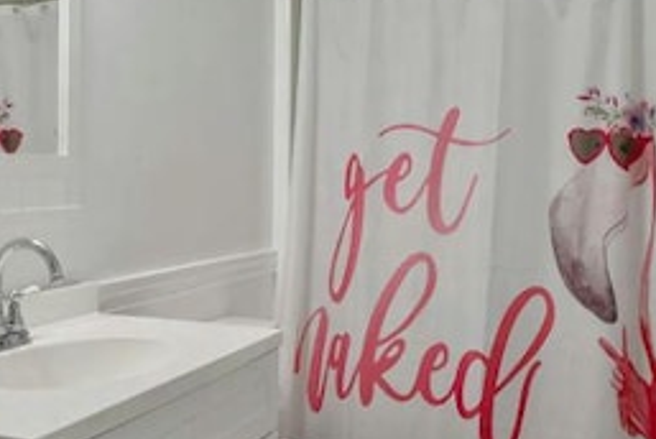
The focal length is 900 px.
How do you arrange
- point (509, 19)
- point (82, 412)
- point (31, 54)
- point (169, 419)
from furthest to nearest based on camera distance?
1. point (509, 19)
2. point (31, 54)
3. point (169, 419)
4. point (82, 412)

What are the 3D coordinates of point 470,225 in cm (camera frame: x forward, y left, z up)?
(264, -42, -2)

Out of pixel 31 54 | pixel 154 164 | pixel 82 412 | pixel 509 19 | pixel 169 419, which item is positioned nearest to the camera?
pixel 82 412

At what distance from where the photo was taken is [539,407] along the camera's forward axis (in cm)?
259

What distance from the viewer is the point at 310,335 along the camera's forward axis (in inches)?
110

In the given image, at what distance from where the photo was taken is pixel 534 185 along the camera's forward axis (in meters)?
2.60

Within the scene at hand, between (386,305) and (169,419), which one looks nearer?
(169,419)

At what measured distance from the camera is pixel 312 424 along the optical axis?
9.17 ft

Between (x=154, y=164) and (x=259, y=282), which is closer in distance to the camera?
(x=154, y=164)

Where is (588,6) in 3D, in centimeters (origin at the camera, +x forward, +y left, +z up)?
(254, -74, 61)

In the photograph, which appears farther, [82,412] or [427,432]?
[427,432]

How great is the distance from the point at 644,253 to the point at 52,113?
162cm

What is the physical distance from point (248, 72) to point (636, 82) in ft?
3.64

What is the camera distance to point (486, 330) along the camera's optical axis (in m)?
2.63

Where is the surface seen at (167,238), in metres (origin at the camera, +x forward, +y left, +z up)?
(2.21, 0.40, -0.05)

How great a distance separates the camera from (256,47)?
270 centimetres

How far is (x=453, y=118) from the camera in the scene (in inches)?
105

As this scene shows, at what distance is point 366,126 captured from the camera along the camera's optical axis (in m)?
2.73

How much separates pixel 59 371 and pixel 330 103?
140 centimetres

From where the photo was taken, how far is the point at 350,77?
275cm

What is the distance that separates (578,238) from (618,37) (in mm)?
579

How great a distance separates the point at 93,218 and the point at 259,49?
0.99 m

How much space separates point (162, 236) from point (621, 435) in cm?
138
